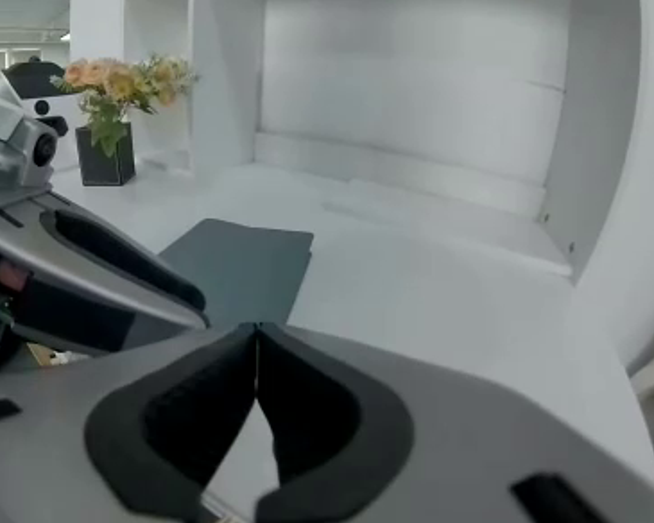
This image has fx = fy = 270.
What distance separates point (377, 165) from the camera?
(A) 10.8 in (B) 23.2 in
B
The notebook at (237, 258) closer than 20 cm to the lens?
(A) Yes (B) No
B
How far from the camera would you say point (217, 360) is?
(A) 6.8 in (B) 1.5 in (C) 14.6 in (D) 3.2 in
D
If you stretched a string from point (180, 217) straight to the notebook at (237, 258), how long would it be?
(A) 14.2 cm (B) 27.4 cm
A
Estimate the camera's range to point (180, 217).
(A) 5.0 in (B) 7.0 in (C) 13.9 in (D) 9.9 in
C
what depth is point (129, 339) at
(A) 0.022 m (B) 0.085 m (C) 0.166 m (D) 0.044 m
B
